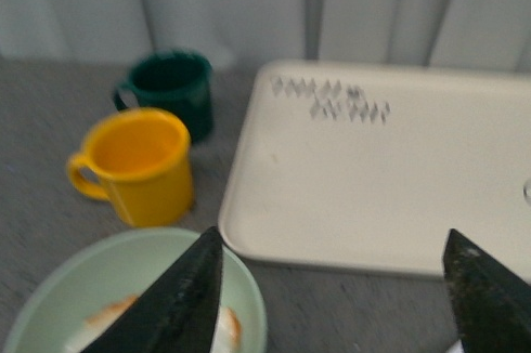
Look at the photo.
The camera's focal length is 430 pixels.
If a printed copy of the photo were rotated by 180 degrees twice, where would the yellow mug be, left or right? left
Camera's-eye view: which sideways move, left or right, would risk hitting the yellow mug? left
